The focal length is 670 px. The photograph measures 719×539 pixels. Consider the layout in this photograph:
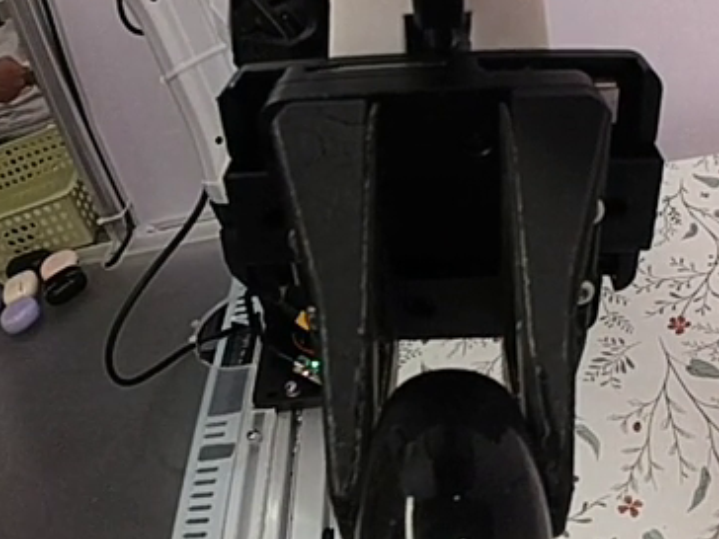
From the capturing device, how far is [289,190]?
118mm

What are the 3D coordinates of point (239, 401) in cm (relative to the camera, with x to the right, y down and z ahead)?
(-9.6, 10.4, 52.3)

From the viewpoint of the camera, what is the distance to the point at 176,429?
517mm

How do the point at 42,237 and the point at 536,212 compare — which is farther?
the point at 42,237

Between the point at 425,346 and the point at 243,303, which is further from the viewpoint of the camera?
the point at 243,303

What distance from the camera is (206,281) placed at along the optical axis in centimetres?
66.4

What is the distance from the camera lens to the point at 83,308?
0.69 metres

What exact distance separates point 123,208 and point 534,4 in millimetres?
699

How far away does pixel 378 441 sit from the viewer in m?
0.09

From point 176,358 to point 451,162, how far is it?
49.0 centimetres

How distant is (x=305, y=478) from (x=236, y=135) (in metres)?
0.35

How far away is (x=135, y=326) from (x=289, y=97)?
55.4 cm

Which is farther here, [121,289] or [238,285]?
[121,289]

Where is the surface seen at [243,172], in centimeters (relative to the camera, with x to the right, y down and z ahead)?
(-2.7, -2.2, 15.4)

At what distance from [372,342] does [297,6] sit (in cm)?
18.7

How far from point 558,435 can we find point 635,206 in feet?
0.27

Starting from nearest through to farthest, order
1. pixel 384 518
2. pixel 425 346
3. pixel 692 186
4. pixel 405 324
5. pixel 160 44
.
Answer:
pixel 384 518 < pixel 405 324 < pixel 160 44 < pixel 425 346 < pixel 692 186

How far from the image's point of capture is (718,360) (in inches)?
17.03

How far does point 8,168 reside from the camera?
92.3cm

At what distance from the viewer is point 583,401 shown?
0.44 metres

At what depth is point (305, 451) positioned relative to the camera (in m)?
0.47

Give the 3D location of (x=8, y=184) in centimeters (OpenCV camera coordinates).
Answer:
(-54.0, -12.3, 93.5)

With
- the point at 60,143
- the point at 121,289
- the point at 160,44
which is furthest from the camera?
the point at 60,143
